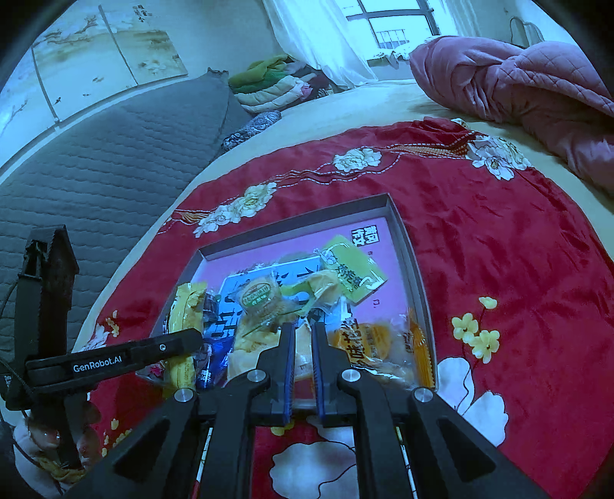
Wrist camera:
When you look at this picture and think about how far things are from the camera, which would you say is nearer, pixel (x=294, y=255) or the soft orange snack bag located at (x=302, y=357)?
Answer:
soft orange snack bag located at (x=302, y=357)
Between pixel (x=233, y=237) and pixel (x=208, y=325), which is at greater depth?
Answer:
pixel (x=233, y=237)
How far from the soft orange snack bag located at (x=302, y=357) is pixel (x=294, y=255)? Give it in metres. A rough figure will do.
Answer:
0.17
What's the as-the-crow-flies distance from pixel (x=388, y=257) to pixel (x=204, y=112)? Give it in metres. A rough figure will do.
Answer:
1.40
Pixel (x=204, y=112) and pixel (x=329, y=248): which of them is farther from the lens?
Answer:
pixel (x=204, y=112)
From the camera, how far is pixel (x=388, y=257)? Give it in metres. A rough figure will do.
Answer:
0.23
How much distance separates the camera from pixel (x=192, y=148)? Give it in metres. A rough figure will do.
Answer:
0.96
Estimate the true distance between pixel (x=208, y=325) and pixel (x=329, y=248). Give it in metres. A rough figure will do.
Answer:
0.17
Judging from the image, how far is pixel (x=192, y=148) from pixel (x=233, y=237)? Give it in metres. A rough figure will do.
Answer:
0.95
